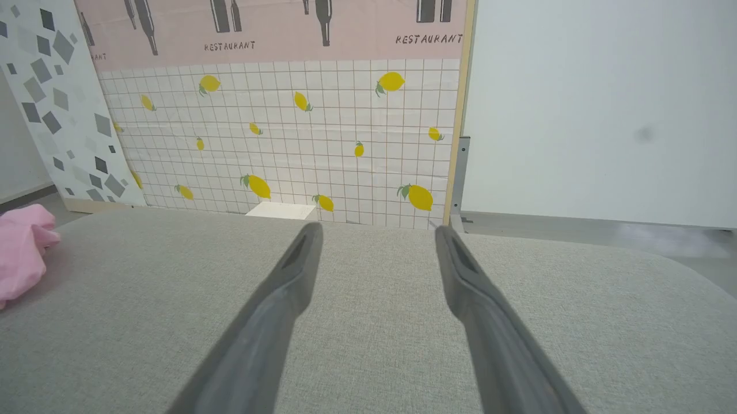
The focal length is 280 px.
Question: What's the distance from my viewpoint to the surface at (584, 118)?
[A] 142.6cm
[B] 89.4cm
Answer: B

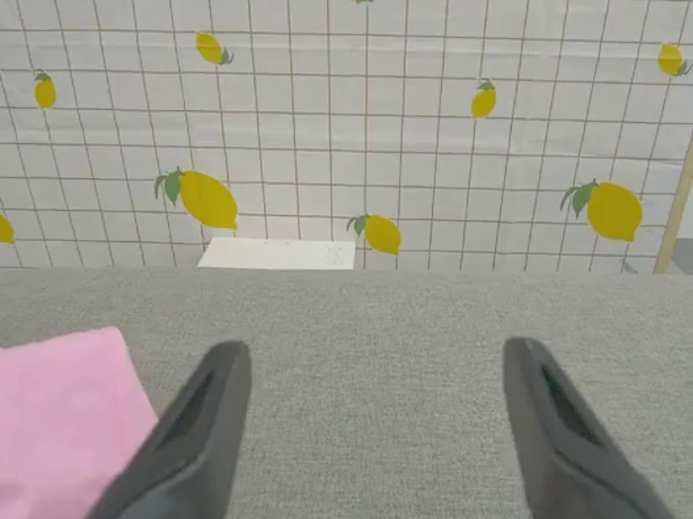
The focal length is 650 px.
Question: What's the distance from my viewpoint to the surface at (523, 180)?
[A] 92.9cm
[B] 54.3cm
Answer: A

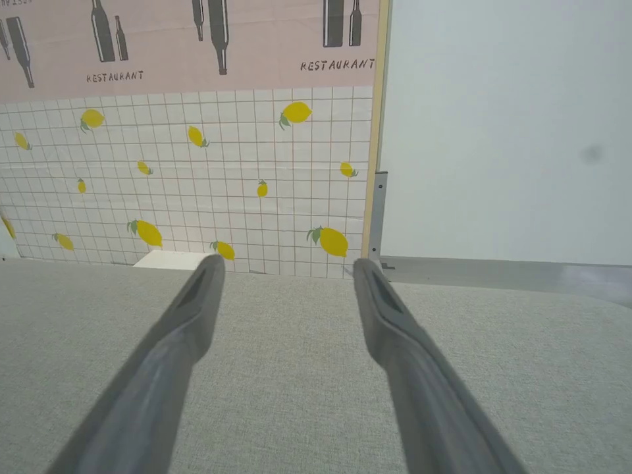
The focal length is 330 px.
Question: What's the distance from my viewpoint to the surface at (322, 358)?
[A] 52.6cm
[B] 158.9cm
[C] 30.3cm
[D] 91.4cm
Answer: C

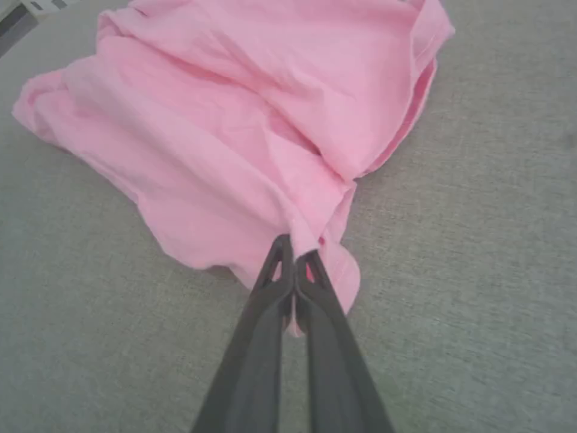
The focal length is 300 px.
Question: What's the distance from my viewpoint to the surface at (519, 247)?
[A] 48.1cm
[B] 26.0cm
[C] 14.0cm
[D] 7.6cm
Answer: C

